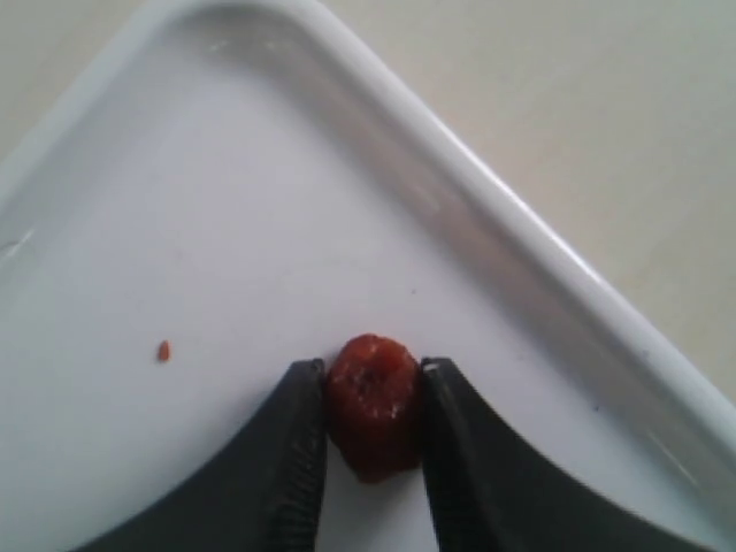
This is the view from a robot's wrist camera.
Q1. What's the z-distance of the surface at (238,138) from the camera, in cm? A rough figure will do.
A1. About 13cm

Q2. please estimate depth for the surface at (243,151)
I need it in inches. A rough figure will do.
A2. About 5in

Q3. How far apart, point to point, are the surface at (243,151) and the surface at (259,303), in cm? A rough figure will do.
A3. About 3cm

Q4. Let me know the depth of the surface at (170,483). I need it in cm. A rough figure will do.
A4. About 14cm

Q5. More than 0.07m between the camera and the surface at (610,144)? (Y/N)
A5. Y

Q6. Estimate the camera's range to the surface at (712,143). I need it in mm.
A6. About 120mm

